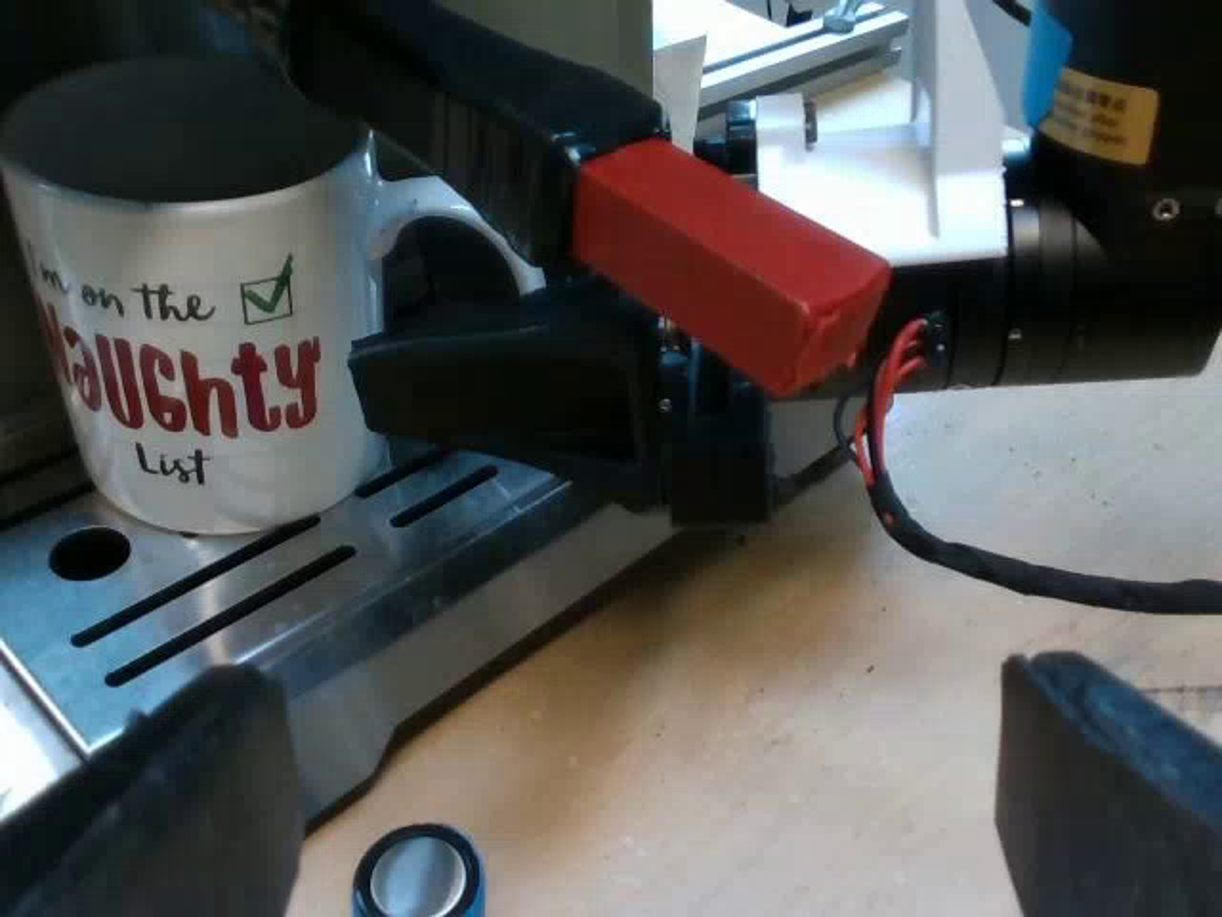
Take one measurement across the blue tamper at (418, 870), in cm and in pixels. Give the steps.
True span ≈ 2.4 cm
Edges: (356, 870), (484, 870)
Span in the image = 484 − 356 = 128 px
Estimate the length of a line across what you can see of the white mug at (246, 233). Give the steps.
True span ≈ 11.6 cm
Edges: (197, 58), (324, 509)
Span in the image = √((324 − 197)² + (509 − 58)²) = 469 px
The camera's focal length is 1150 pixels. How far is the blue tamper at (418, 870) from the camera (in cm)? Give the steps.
Distance = focal length × true span ÷ span in the image = 1150 × 2.4 ÷ 128 = 21.6 cm
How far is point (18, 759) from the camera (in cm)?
25.0
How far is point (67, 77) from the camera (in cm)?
27.8
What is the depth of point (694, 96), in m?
0.543
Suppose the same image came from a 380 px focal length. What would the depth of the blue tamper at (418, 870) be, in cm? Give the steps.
Distance = focal length × true span ÷ span in the image = 380 × 2.4 ÷ 128 = 7.1 cm
